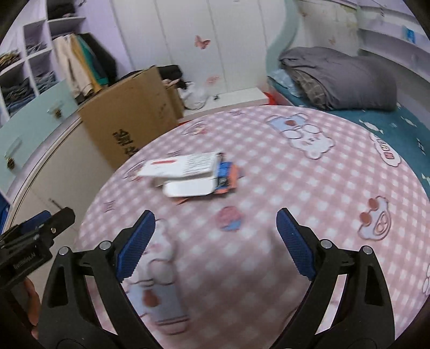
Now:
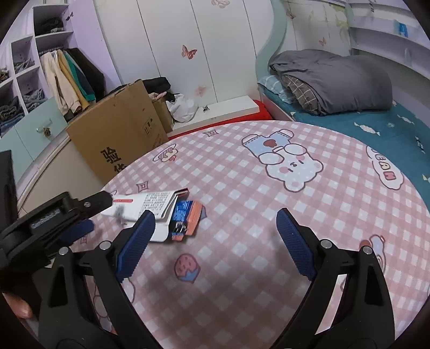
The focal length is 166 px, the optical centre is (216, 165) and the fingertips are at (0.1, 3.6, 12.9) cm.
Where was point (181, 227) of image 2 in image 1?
[225, 181]
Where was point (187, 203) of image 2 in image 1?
[227, 163]
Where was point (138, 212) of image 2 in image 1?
[181, 170]
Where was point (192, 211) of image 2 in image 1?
[231, 170]
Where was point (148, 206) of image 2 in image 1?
[192, 164]
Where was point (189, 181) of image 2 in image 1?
[222, 149]
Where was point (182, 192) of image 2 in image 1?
[222, 154]
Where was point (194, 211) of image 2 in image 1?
[233, 170]
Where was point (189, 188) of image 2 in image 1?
[225, 154]
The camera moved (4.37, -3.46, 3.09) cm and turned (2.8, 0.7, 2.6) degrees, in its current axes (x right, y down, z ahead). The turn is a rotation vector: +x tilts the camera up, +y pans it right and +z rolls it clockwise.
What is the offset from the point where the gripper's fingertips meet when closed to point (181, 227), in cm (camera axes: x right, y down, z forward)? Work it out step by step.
Same point in image 1: (225, 181)
Lens distortion: small
Without the rotation = (225, 181) rotated by (-2.8, -0.7, -2.6) degrees = (224, 189)
Parallax in x = 224 − 181 = 43 px
Pixels from centre = 224 − 216 = 8 px
Depth = (focal length × move right − pixels from centre × move ahead) ÷ parallax = (166 × 4.37 − 8 × 3.09) ÷ 43 = (725.42 − 24.72) ÷ 43 = 700.7 ÷ 43 = 16.3 cm
Right of the camera ≈ -3.7 cm
Down from the camera ≈ 6.5 cm
From the fingertips = (right, down, depth) − fingertips = (-3.7, 6.5, 16.3) − (0.1, 3.6, 12.9) = (-3.8, 2.9, 3.4) cm
Is that point where the fingertips would close? no
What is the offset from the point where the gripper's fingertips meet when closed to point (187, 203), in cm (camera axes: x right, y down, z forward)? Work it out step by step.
Same point in image 1: (227, 163)
Lens distortion: small
Without the rotation = (227, 163) rotated by (-2.8, -0.7, -2.6) degrees = (225, 171)
Parallax in x = 225 − 187 = 38 px
Pixels from centre = 225 − 216 = 9 px
Depth = (focal length × move right − pixels from centre × move ahead) ÷ parallax = (166 × 4.37 − 9 × 3.09) ÷ 38 = (725.42 − 27.81) ÷ 38 = 697.61 ÷ 38 = 18.4 cm
Right of the camera = (x − centre x) × depth ÷ focal length = (187 − 216) × 18.4 ÷ 166 = -3.2 cm
Down from the camera = (y − centre y) × depth ÷ focal length = (203 − 165) × 18.4 ÷ 166 = 4.2 cm
From the fingertips = (right, down, depth) − fingertips = (-3.2, 4.2, 18.4) − (0.1, 3.6, 12.9) = (-3.3, 0.6, 5.5) cm
Is that point where the fingertips would close? no
